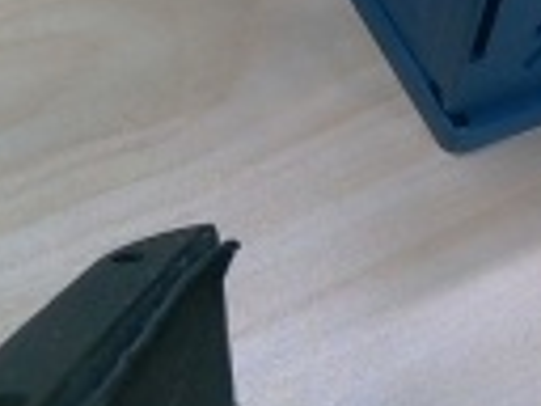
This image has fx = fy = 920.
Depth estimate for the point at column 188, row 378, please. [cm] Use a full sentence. Seen from the camera, the point at column 188, row 378 lies at a depth of 8.8 cm.
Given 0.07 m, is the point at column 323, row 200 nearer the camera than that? no
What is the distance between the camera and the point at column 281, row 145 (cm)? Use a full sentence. The point at column 281, row 145 is at a depth of 16.5 cm.
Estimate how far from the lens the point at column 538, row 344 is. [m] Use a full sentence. The point at column 538, row 344 is at a depth of 0.146 m.
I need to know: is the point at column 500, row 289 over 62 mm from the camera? yes
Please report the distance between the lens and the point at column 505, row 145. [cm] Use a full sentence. From the viewpoint of this photo, the point at column 505, row 145 is 16.6 cm away.
